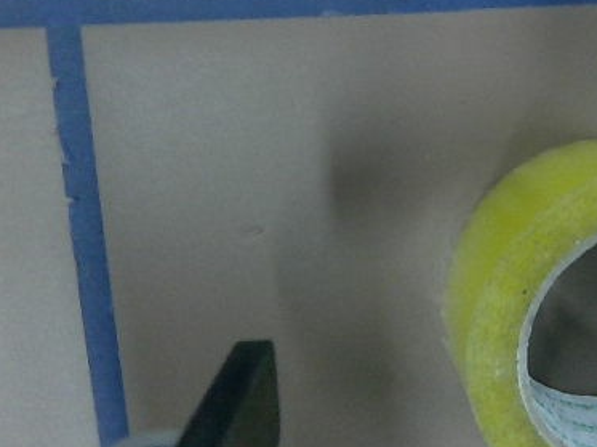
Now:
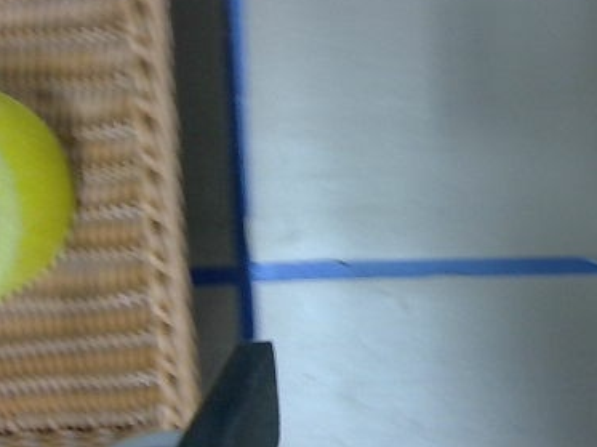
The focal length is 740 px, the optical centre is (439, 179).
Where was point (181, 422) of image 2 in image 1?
out of view
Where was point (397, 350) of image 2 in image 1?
out of view
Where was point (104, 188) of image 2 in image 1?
out of view
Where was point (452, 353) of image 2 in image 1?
out of view
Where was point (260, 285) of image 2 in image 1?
out of view
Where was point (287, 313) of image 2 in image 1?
out of view
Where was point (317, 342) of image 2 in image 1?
out of view
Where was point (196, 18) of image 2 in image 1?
out of view
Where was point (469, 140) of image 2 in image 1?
out of view
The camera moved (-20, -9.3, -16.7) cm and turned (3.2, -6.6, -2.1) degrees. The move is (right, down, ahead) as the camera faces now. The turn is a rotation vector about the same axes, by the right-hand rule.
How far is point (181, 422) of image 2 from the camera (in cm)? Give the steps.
Same point in image 1: out of view, so can't triangulate
Depth by eye ≈ 32.2 cm
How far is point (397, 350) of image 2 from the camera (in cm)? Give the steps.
Same point in image 1: out of view, so can't triangulate
Depth by eye ≈ 38.7 cm
